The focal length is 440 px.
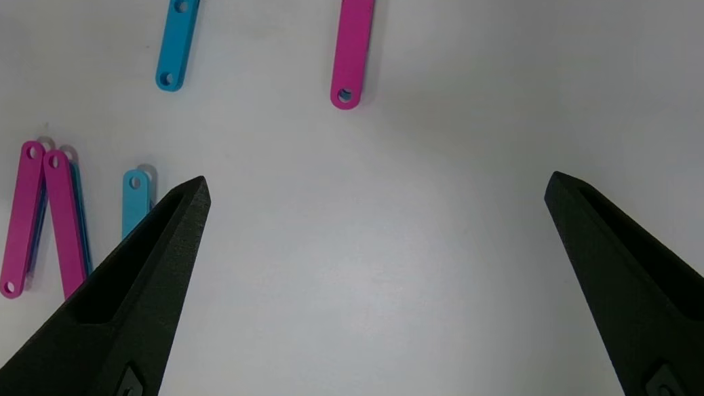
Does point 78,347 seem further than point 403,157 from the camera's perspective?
No

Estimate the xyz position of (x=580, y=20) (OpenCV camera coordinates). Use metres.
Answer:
(0.137, -0.106, 0.268)

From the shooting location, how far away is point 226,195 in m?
0.314

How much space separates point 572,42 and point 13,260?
43.2cm

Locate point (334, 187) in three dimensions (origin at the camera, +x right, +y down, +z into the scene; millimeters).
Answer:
(-12, -7, 301)

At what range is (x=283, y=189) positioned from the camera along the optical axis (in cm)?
30.7

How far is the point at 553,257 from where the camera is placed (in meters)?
0.280

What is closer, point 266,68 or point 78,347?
point 78,347

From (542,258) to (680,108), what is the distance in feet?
0.387

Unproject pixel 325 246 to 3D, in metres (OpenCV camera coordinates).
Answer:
(-0.019, 0.034, 0.304)

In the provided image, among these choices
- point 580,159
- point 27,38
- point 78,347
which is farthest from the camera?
point 27,38

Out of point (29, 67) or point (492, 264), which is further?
point (29, 67)

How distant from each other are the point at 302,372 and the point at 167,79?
0.231 m

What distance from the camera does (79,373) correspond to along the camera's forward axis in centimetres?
6.6

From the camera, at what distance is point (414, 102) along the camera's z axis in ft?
0.944

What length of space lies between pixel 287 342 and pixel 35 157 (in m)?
0.236

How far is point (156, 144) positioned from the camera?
1.053 feet

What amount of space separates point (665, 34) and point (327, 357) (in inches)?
11.53

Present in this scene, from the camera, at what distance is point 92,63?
1.066 feet

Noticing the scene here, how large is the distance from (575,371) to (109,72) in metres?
0.384

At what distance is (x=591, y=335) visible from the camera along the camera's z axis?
0.917 feet

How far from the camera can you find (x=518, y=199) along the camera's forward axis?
0.281m

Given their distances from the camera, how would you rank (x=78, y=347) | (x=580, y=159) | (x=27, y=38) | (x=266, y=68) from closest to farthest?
(x=78, y=347) < (x=580, y=159) < (x=266, y=68) < (x=27, y=38)
